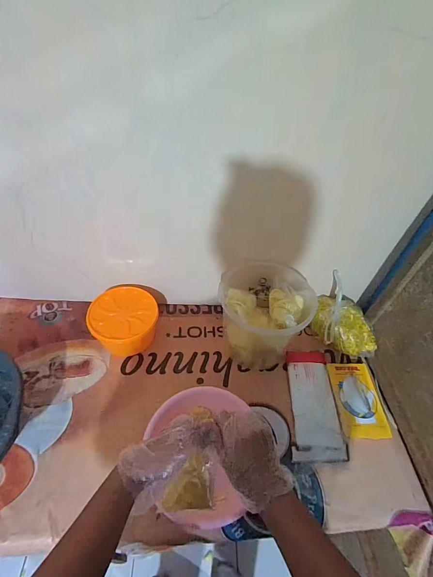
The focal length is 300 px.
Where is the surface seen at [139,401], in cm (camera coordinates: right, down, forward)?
(-20.8, 30.3, 80.2)

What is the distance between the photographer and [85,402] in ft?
2.572

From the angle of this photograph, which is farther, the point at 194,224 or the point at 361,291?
the point at 361,291

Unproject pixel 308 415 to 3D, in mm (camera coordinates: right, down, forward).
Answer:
(244, 337, 794)

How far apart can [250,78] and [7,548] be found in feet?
3.491

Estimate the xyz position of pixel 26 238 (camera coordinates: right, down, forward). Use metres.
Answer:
(-0.521, -0.137, 0.816)

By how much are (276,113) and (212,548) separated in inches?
59.21

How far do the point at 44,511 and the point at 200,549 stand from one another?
83.1 centimetres

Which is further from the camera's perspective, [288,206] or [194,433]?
[288,206]

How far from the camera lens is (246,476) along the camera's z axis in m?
0.448

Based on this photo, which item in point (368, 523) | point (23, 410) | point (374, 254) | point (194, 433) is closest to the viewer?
point (194, 433)

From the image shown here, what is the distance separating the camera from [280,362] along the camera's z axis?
889 millimetres

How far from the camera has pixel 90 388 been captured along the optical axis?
2.666ft

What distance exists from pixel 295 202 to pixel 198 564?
1.354 meters

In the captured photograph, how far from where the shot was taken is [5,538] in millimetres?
592

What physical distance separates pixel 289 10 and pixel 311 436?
3.015ft

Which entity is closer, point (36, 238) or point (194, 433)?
point (194, 433)

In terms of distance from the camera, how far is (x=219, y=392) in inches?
29.75

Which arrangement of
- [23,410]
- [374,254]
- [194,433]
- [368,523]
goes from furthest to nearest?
[374,254] > [23,410] > [368,523] > [194,433]

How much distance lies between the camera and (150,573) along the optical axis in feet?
3.640

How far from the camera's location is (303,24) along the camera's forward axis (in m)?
0.561

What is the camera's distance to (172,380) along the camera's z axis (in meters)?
0.851

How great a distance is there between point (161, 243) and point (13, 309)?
53.4 centimetres
